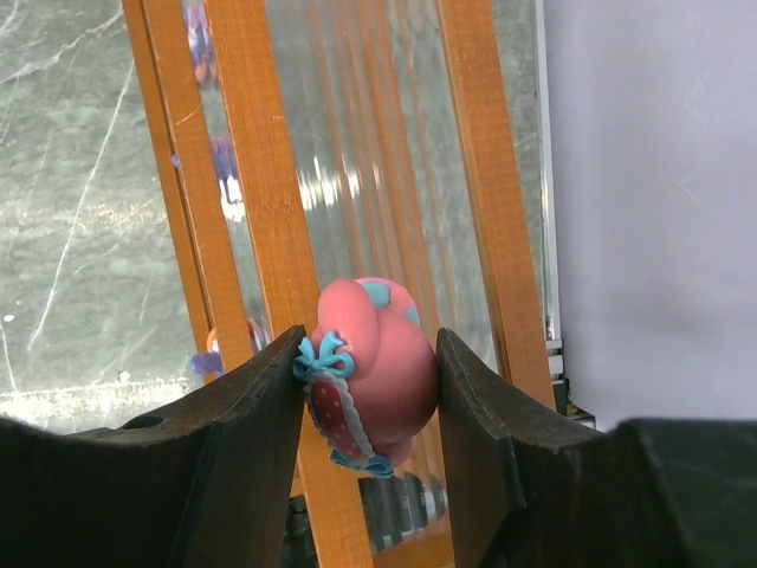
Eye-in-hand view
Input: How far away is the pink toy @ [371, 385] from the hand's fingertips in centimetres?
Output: 2.9
